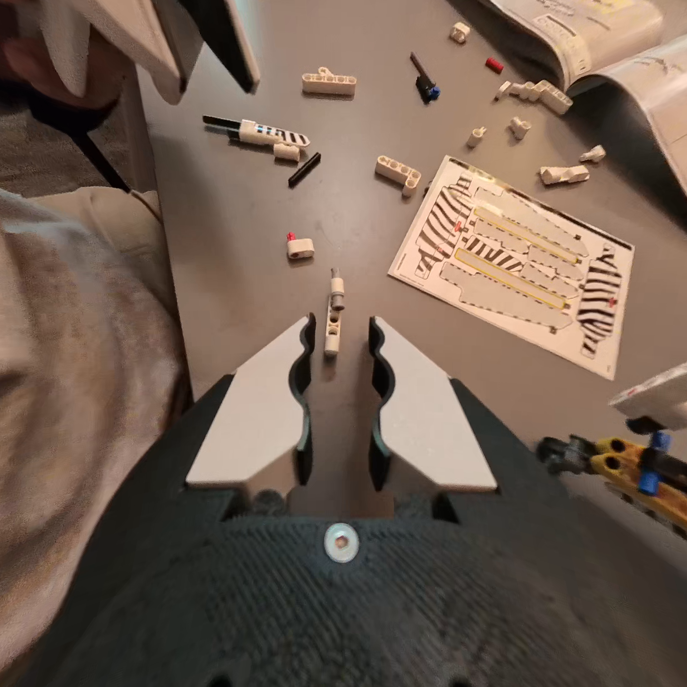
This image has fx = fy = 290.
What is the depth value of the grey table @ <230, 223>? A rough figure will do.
18 centimeters

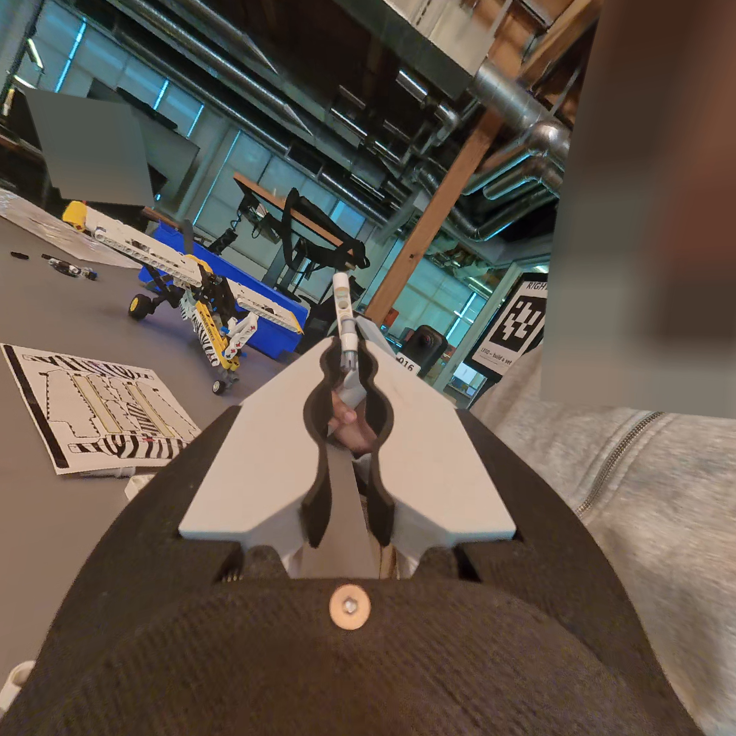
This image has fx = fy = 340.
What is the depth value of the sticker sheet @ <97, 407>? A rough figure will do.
22 centimeters

